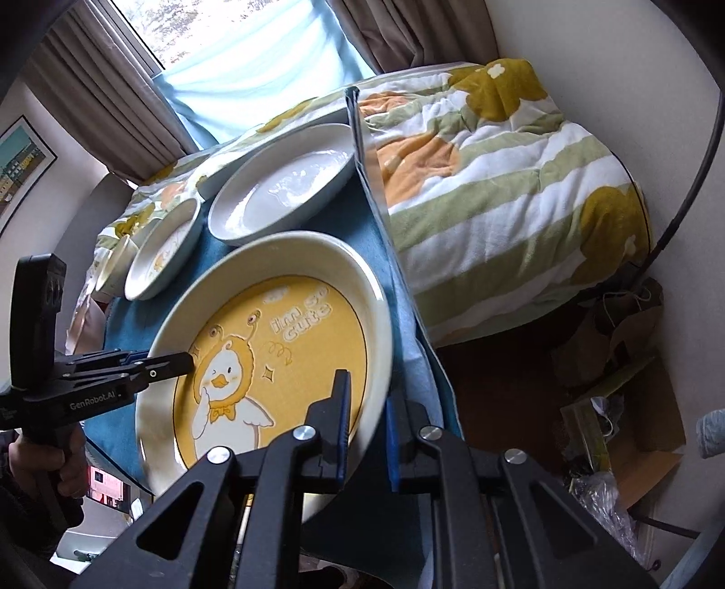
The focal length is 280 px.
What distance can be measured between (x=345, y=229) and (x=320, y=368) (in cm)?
10.2

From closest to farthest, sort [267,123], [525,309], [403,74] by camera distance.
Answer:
[525,309]
[403,74]
[267,123]

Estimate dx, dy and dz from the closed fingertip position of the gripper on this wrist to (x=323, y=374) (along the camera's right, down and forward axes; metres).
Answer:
(-0.021, -0.003, 0.009)

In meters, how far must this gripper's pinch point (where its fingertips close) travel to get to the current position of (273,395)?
0.05

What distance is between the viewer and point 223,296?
184 millimetres

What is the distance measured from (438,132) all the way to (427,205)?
0.23 m

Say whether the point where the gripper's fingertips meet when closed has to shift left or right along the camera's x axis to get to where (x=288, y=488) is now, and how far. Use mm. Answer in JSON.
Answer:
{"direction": "left", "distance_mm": 20}

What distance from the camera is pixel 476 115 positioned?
0.45 meters

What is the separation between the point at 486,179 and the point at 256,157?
1.101ft

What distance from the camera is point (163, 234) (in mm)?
338

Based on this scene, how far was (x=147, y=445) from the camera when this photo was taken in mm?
124

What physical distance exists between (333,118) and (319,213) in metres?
0.14

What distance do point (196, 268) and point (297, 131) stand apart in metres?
0.19

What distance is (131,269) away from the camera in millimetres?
293

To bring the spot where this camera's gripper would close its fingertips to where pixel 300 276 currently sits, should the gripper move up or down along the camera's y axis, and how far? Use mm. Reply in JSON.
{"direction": "up", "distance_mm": 57}

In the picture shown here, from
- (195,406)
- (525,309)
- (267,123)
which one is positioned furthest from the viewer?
(267,123)

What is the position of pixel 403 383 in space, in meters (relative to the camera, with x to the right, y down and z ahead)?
(0.019, 0.035, 0.128)

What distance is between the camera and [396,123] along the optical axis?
1.698 feet

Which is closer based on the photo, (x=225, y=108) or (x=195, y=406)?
(x=195, y=406)

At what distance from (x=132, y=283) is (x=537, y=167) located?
25.73 inches

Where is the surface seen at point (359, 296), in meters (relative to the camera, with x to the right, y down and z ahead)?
(-0.002, -0.006, 0.139)

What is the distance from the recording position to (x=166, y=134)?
93.9cm

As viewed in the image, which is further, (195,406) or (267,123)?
(267,123)

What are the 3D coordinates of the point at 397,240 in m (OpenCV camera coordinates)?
(0.047, -0.097, 0.382)

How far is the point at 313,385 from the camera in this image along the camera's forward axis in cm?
13.7

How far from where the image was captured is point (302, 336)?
6.05 inches
